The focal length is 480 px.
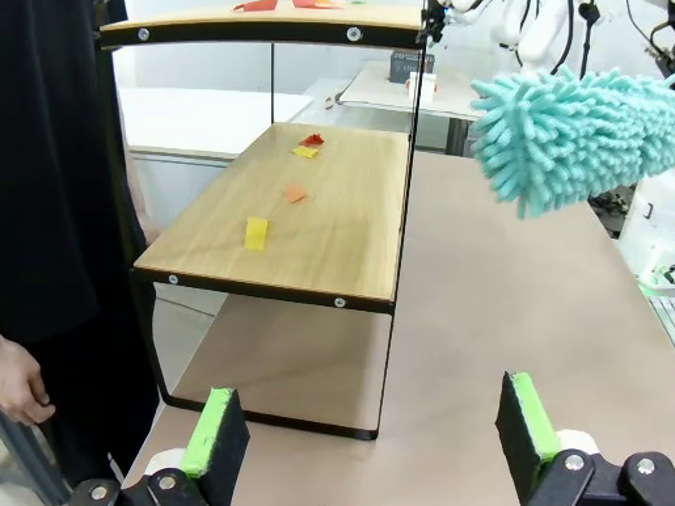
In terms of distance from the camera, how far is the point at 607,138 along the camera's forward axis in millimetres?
311

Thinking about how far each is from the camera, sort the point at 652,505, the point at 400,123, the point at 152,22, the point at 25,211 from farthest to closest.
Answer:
the point at 400,123 > the point at 25,211 > the point at 152,22 > the point at 652,505

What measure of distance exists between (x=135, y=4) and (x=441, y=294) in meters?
1.744

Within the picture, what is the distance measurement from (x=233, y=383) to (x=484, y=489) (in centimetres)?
26.1

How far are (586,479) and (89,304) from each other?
0.587m

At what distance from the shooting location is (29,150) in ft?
1.410

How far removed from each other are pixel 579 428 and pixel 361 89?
1833 mm

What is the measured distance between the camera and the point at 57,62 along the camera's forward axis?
449mm

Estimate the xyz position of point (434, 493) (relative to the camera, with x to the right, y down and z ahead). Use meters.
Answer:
(0.081, 0.202, 0.359)

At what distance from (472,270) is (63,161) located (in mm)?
560

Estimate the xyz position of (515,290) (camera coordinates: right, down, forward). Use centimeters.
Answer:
(24.4, 5.1, 61.8)

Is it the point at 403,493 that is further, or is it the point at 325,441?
the point at 325,441

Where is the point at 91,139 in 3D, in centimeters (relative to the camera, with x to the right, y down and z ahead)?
(-31.1, -14.3, 53.3)

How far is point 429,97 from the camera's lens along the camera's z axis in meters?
1.845

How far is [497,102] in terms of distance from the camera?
294 mm

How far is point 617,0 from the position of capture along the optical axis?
104.39 inches

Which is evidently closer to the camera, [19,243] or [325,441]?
[325,441]

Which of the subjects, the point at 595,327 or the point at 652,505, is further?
the point at 595,327

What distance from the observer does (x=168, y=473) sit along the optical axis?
0.096 meters

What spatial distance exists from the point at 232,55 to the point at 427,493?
2.709 metres

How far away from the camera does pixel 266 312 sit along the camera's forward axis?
556 millimetres

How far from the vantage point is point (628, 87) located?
1.119ft

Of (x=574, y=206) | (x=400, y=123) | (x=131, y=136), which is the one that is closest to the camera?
(x=574, y=206)
